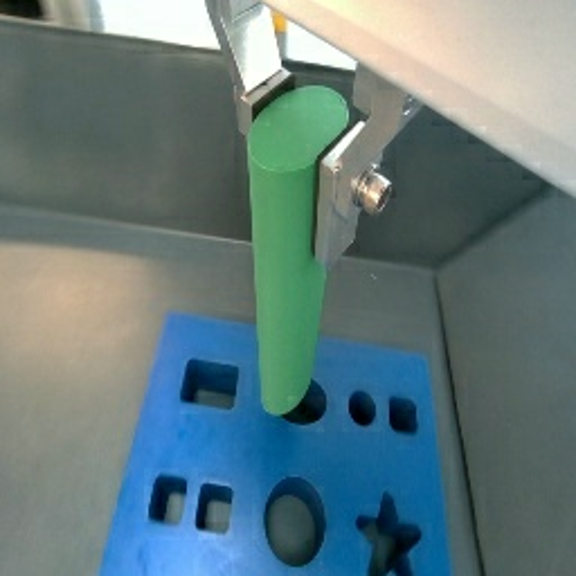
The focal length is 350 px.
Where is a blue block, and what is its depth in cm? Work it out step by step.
Location: (190, 448)
Edge pixels: (133, 445), (435, 445)
Apparent span = 435 - 133 = 302 px
Real span ~ 22.8 cm
Depth = focal length * real span / apparent span = 350 * 22.8 / 302 = 26.4 cm
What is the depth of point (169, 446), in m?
0.257
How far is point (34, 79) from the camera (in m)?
0.332
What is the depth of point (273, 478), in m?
0.253
